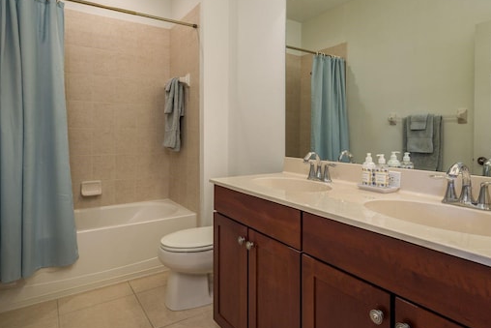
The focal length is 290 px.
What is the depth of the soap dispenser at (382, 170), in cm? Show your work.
Opposite edges: (382, 153), (382, 187)
Physical span ~ 14.6 cm
Span in pixels = 187 - 153 = 34 px
Distance = focal length * physical span / span in pixels = 290 * 14.6 / 34 = 124.5 cm
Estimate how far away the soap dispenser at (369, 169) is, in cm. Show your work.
Opposite edges: (370, 152), (367, 185)
Physical span ~ 14.6 cm
Span in pixels = sqrt((370 - 367)**2 + (185 - 152)**2) = 33 px
Distance = focal length * physical span / span in pixels = 290 * 14.6 / 33 = 128.3 cm
